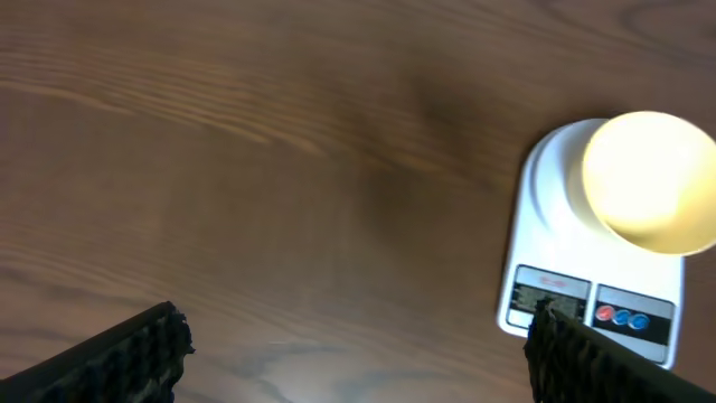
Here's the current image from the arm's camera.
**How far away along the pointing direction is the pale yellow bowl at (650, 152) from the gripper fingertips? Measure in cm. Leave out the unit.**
23.3

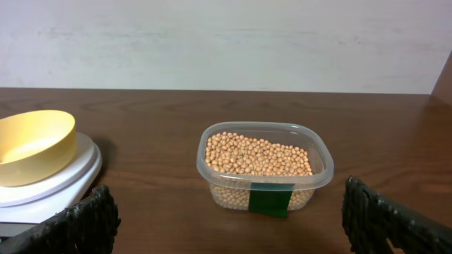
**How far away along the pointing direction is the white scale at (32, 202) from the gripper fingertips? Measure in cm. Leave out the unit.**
13.1

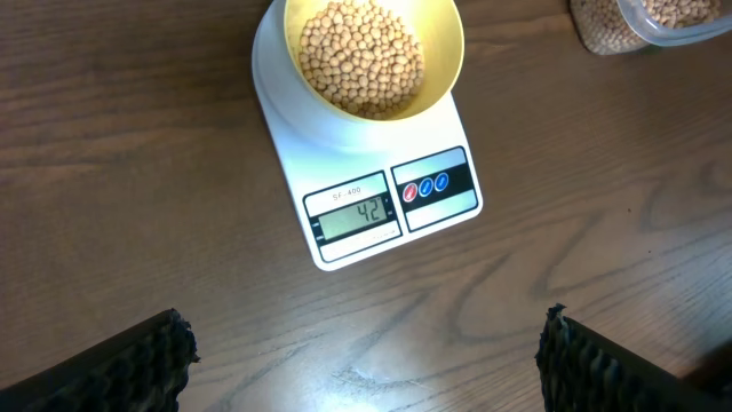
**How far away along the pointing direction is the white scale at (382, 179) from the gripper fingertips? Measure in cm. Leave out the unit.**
20.2

